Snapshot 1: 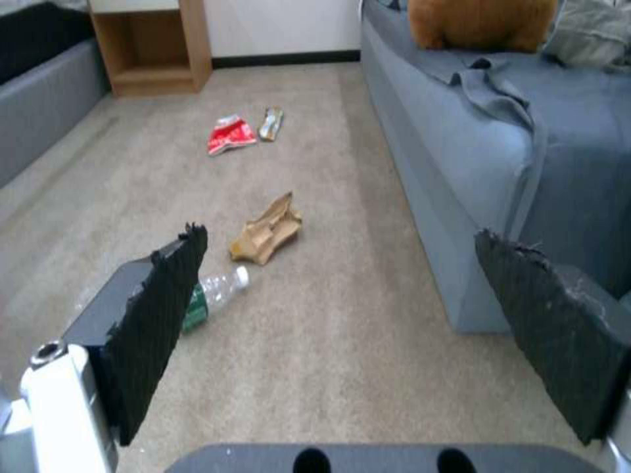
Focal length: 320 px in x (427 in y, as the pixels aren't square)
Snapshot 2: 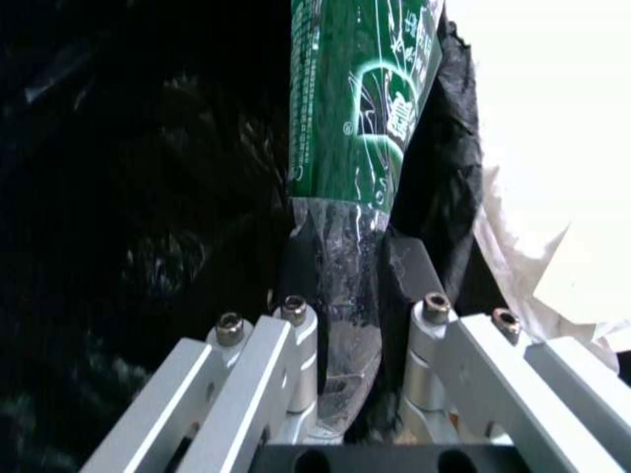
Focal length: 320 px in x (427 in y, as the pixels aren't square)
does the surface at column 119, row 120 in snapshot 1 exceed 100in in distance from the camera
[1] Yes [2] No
2
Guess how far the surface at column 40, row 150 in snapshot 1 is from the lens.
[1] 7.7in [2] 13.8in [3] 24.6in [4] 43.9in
4
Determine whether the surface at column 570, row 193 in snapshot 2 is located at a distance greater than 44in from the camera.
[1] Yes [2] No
2
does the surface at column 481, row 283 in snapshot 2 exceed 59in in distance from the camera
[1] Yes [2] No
2
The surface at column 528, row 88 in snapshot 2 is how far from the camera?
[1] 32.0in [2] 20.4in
2
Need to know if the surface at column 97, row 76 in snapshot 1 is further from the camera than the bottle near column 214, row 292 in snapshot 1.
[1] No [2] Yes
2
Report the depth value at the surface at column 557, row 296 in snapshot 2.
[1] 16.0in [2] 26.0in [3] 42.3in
2
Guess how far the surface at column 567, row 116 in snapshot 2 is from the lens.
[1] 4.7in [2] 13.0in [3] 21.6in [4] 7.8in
3
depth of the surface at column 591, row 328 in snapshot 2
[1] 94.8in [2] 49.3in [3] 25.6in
3
